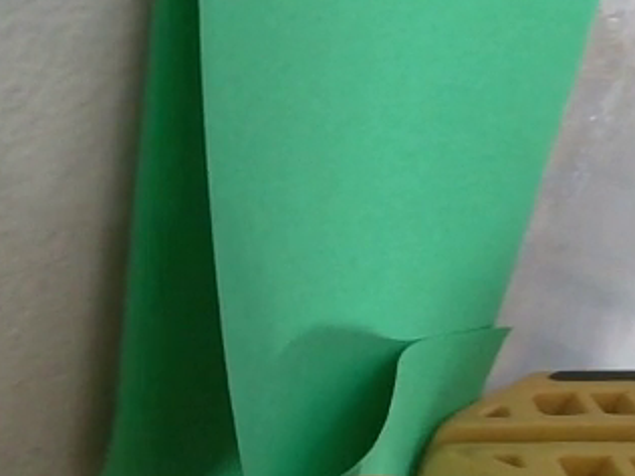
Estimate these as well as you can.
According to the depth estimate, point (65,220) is 73mm from the camera.
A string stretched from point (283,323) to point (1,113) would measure 49mm.
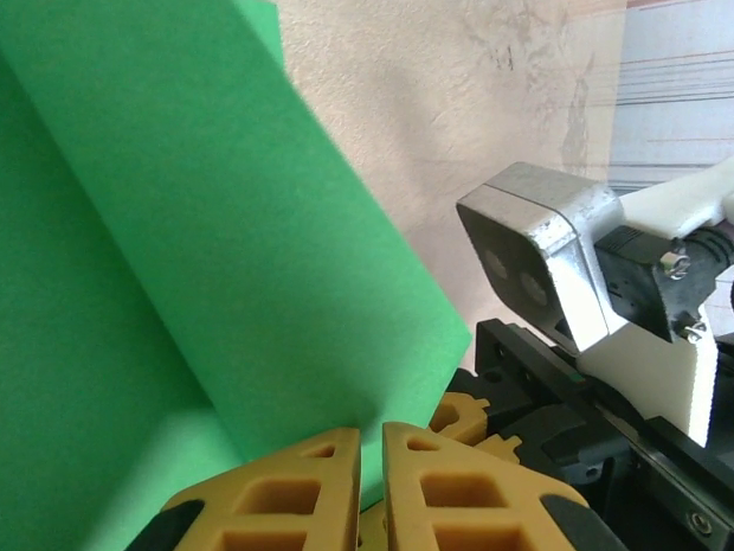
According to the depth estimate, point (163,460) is 89mm from the camera.
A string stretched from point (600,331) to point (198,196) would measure 100mm.
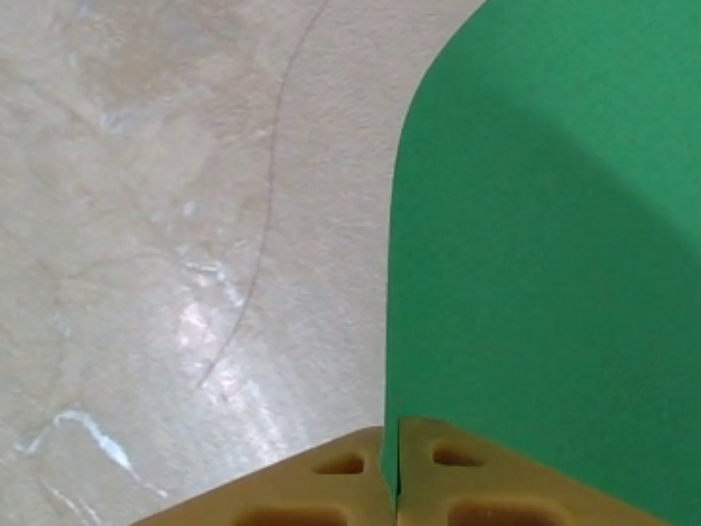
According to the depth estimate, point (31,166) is 177mm from the camera.
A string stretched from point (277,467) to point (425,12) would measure 97mm.
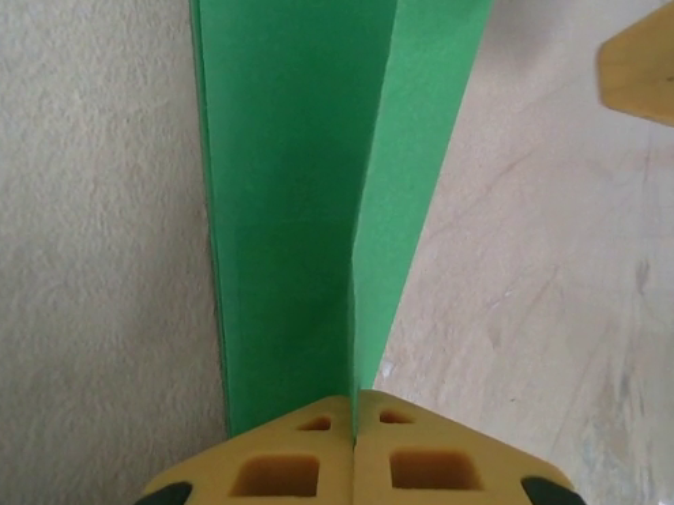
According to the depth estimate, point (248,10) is 92mm from the camera.
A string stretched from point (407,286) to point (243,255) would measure 46mm.
